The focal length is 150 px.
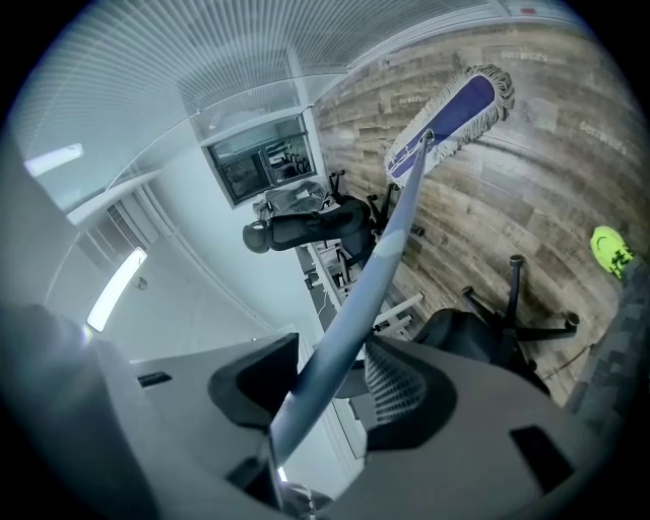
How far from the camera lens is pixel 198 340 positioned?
2.352 meters

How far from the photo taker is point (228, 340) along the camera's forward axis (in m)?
3.137

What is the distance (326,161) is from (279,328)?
16.921 ft

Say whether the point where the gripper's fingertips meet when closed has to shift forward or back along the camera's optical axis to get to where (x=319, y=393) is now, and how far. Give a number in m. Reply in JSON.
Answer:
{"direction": "back", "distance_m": 0.026}

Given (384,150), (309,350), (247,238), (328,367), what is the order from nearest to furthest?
1. (328,367)
2. (247,238)
3. (384,150)
4. (309,350)

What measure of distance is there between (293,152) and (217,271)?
3.099m

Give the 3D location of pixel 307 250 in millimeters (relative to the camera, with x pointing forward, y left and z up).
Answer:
(3186, 449, 269)

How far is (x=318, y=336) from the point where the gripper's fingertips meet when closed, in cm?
530.2

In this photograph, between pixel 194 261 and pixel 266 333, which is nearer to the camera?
pixel 194 261

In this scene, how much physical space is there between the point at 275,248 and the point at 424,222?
43.29 inches

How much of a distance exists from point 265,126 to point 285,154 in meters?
0.683

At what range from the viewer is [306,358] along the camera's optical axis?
14.325 ft

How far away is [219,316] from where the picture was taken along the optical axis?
321.4 centimetres

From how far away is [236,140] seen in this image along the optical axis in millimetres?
2136

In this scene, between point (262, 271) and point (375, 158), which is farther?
point (262, 271)

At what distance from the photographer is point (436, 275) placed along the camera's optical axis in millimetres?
1133

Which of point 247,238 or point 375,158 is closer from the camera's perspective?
point 247,238

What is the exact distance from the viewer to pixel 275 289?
408.5 cm

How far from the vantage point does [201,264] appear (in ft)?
8.820

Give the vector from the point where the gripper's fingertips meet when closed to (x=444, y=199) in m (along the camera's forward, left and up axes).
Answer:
(0.695, -0.744, 0.459)

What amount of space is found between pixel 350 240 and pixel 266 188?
102.49 inches

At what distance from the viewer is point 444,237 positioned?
36.44 inches

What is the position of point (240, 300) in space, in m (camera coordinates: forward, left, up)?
(3.782, 2.406, -1.006)

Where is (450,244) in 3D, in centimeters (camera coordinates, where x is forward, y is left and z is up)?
(89.4, -84.0, 13.1)

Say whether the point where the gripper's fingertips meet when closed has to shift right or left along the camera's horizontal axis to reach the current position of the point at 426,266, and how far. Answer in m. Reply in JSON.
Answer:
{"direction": "right", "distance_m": 0.862}

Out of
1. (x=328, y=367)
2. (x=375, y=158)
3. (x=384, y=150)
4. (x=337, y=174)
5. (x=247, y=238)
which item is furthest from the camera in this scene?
(x=337, y=174)

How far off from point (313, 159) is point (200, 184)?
2.206 metres
